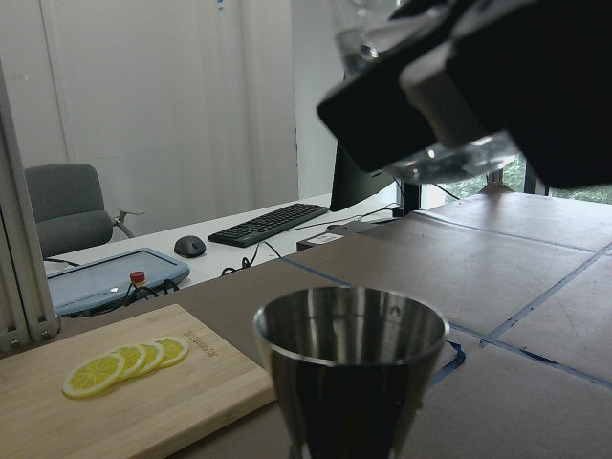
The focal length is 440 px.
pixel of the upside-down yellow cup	Not in frame
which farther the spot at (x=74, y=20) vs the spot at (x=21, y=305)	The spot at (x=74, y=20)
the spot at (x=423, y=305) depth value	15.7 cm
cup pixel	(x=458, y=161)
